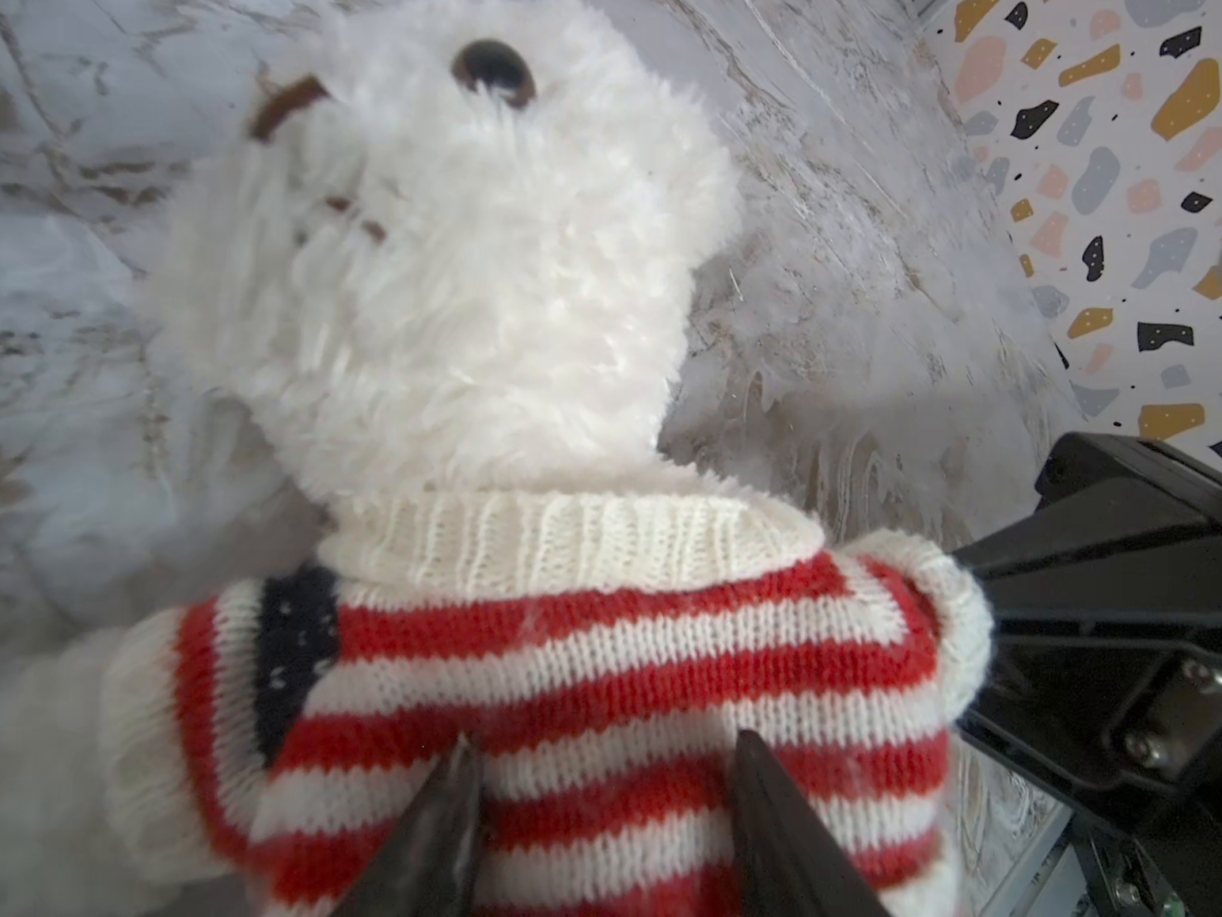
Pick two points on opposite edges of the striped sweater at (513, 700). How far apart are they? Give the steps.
Real size: about 16.7 cm
Edges: (104, 700), (969, 700)
Apparent size = 969 - 104 = 865 px
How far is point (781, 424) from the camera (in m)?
0.273
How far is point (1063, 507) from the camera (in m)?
0.128
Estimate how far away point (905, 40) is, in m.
0.577
